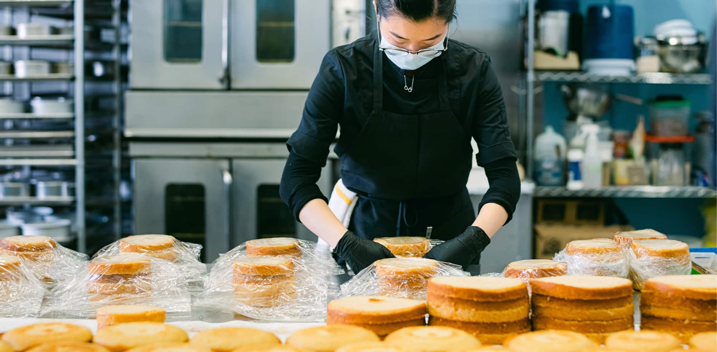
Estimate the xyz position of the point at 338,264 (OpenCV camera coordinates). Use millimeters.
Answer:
(-52, 229, 1637)

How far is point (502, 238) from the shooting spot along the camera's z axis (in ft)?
9.46

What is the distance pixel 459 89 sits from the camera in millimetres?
1746

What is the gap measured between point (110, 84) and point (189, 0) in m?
0.62

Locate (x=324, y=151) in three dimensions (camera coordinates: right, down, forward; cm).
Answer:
(-9, -7, 167)

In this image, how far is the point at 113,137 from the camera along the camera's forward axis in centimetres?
317

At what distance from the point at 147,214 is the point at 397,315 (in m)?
2.27

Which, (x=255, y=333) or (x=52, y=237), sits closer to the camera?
(x=255, y=333)

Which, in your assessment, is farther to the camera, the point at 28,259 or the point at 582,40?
the point at 582,40

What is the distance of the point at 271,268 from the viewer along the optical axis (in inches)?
48.9

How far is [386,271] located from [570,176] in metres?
2.13

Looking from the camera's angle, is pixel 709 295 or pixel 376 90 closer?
pixel 709 295

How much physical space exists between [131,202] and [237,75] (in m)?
0.93

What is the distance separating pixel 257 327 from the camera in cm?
105

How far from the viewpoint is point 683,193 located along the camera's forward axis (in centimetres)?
310

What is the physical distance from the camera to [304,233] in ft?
9.65

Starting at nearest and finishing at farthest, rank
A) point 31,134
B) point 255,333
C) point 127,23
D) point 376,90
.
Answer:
1. point 255,333
2. point 376,90
3. point 31,134
4. point 127,23

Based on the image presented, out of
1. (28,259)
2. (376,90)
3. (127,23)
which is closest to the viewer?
(28,259)

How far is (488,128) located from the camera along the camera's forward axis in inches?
67.4

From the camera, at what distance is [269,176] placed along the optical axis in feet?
9.56

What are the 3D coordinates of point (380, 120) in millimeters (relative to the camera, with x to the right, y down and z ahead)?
(61, -154, 1736)

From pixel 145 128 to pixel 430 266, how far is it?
2106 mm

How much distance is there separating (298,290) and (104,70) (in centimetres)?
237
